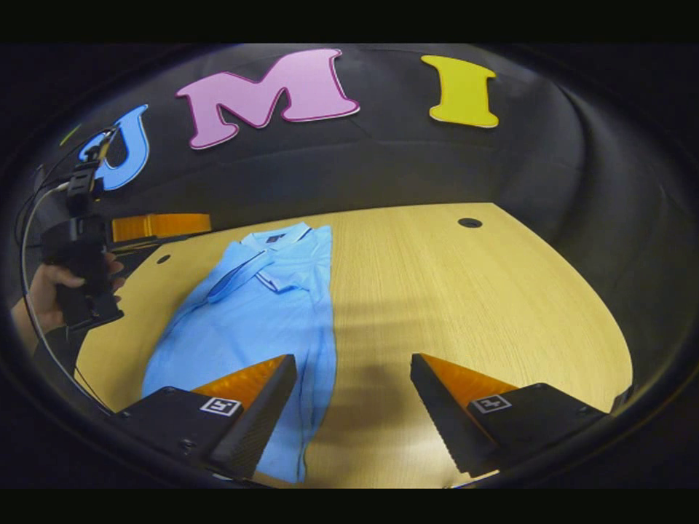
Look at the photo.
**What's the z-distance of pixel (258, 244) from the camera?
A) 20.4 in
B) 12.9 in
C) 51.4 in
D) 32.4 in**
A

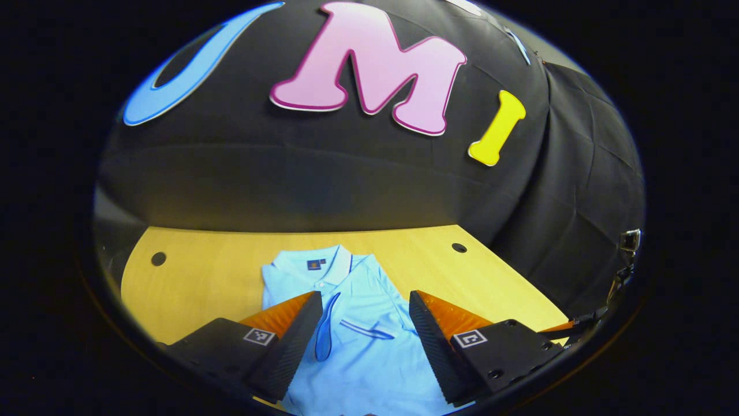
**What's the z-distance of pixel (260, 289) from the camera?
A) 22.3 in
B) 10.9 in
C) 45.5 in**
B

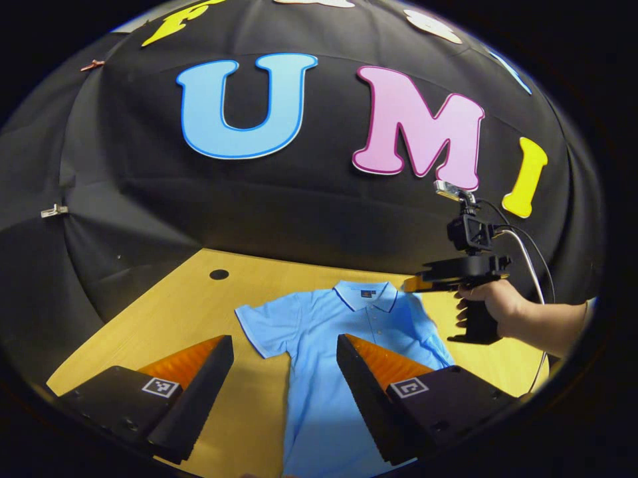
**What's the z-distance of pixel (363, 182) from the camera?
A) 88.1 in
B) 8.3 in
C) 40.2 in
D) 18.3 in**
D

